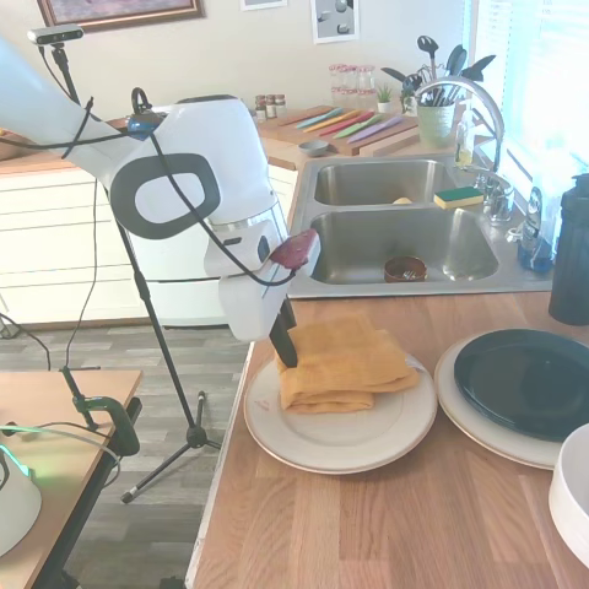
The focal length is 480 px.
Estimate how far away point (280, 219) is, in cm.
55.7
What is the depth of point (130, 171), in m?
0.472
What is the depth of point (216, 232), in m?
0.549
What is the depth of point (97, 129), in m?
0.553
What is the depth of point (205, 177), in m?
0.489
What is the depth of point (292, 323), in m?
0.649
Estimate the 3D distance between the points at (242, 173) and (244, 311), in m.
0.147
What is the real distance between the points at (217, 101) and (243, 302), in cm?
20.8
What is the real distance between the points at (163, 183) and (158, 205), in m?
0.023
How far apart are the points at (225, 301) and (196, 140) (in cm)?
16.9
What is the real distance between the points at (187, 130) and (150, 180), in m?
0.065
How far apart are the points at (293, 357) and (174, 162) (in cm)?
29.8
